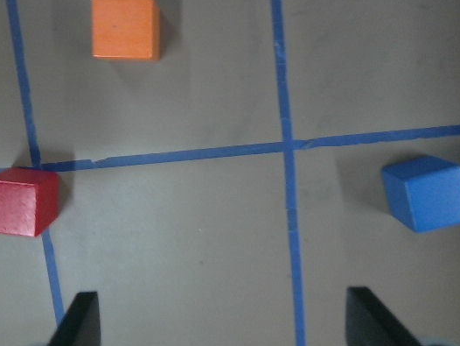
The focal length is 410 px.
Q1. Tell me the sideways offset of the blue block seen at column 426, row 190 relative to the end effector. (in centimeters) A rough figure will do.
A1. 19 cm to the right, roughly.

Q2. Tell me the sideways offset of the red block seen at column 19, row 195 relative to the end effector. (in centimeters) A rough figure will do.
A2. 16 cm to the left, roughly.

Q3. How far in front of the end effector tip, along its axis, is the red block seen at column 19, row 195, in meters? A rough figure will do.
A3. I'd say 0.20 m.

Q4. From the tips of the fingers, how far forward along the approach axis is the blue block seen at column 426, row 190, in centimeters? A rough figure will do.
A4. About 18 cm along the axis.

